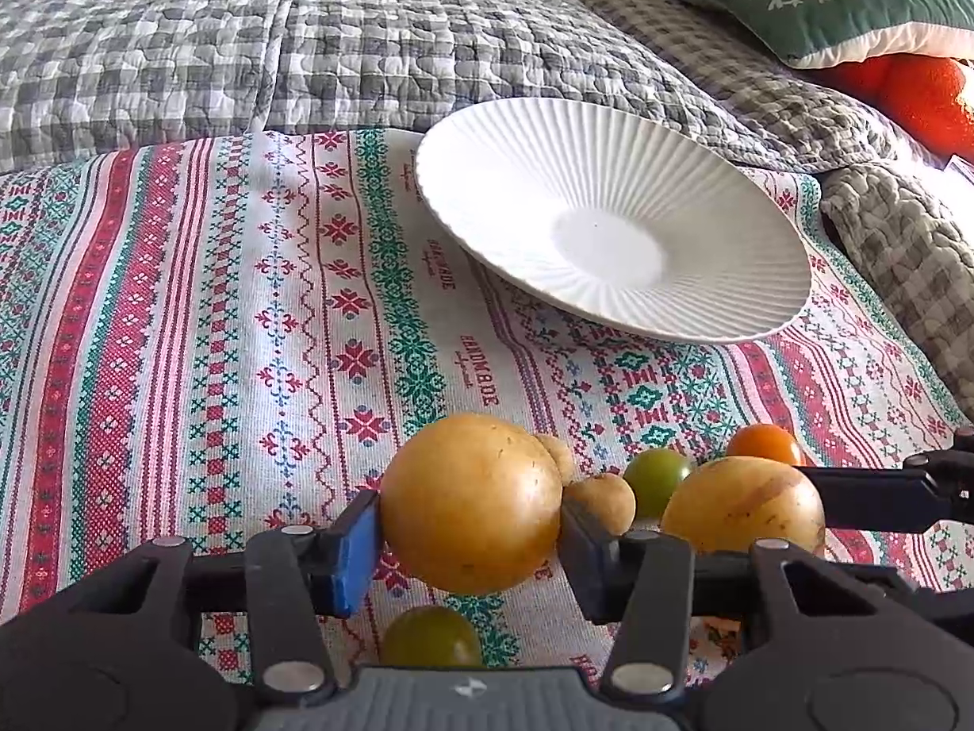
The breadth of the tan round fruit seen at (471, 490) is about 4.5 centimetres.
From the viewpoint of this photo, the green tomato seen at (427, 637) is 14.4 centimetres away.
